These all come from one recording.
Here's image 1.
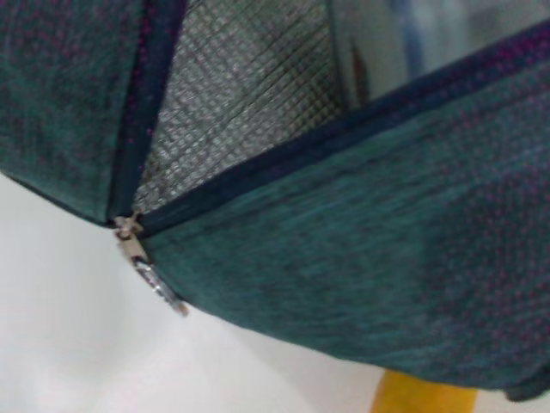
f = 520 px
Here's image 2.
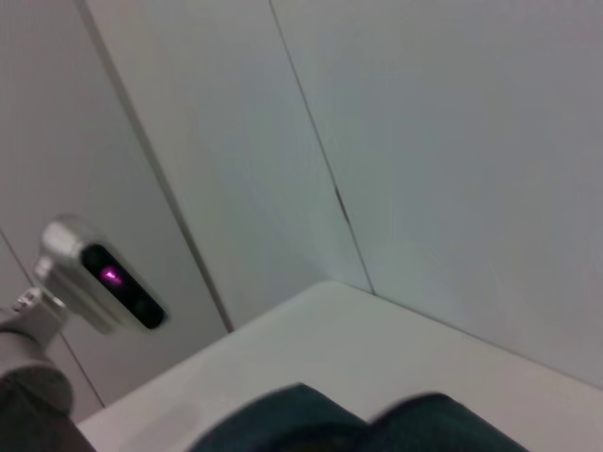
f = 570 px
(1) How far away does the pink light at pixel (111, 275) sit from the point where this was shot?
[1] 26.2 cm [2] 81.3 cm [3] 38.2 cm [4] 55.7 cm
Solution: [3]
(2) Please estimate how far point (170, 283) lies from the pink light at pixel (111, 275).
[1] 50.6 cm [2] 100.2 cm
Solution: [2]
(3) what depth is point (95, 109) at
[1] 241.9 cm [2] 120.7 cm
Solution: [2]
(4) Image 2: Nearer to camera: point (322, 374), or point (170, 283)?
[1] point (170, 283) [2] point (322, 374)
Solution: [2]
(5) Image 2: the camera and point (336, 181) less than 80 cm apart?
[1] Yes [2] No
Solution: [1]
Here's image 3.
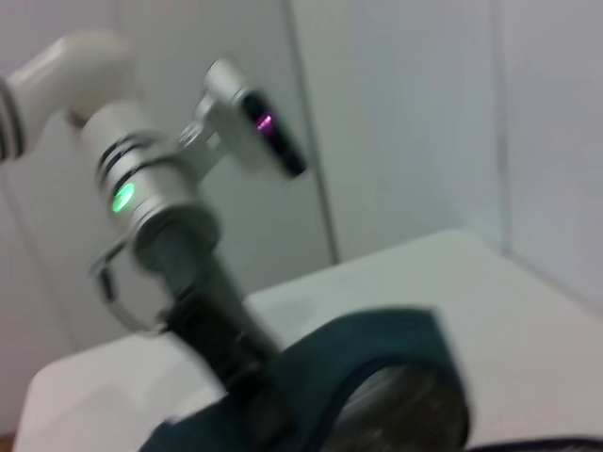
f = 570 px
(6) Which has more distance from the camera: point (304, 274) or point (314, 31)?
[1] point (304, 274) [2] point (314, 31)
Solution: [1]
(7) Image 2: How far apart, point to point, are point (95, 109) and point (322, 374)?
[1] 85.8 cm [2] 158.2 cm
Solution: [1]
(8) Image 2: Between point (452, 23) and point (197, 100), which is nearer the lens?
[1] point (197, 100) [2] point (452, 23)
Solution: [2]
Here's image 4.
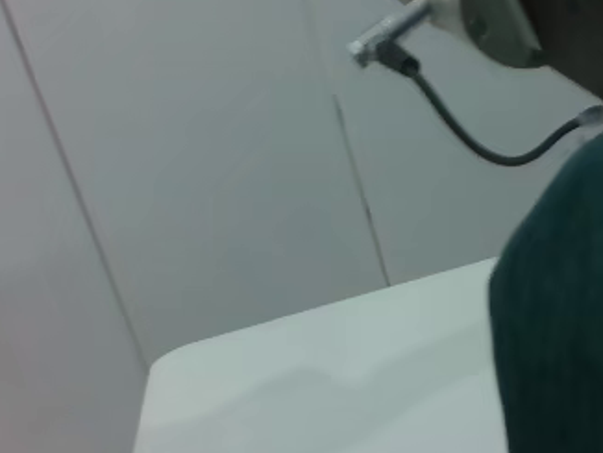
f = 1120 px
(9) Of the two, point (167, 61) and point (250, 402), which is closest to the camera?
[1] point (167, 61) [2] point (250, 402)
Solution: [2]
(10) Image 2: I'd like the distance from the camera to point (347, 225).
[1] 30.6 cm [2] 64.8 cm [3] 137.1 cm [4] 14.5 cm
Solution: [2]
